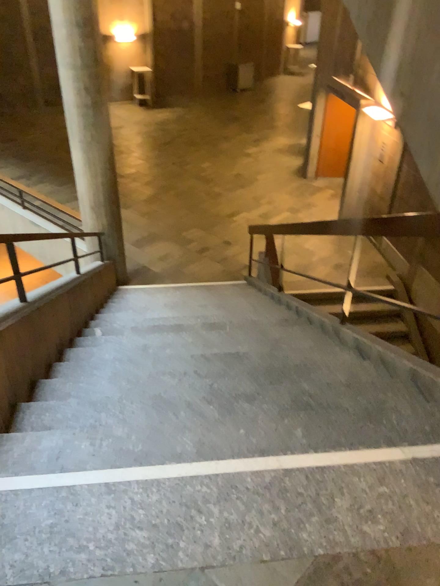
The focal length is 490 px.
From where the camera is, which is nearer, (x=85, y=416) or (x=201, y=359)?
(x=85, y=416)

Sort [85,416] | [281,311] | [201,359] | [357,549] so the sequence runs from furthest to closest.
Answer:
[281,311] > [201,359] > [85,416] > [357,549]

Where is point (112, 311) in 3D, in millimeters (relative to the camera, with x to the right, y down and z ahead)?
(-976, 226, 4438)

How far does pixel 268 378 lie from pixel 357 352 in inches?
28.7

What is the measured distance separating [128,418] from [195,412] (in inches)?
11.6

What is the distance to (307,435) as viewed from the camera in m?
1.92

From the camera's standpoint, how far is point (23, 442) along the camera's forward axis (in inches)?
74.9

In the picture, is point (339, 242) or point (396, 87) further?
point (339, 242)

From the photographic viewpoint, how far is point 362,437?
6.19ft

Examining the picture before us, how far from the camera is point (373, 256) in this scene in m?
3.20

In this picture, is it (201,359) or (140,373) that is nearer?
(140,373)

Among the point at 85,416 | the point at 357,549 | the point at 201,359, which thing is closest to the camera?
the point at 357,549

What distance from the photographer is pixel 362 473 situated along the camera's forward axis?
1617mm

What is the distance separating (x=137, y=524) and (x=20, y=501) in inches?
14.9

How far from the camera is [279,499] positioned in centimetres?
152

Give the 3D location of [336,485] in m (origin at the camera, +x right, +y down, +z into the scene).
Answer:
(0.38, 0.64, 1.57)

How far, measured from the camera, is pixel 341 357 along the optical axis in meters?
2.95

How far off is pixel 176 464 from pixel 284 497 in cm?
37

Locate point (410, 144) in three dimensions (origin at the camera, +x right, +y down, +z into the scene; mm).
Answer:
(1140, -851, 2896)

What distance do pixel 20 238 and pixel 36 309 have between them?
40 centimetres

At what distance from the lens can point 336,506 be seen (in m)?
1.50

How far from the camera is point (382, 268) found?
3.10 metres

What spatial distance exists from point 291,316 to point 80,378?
2069 millimetres
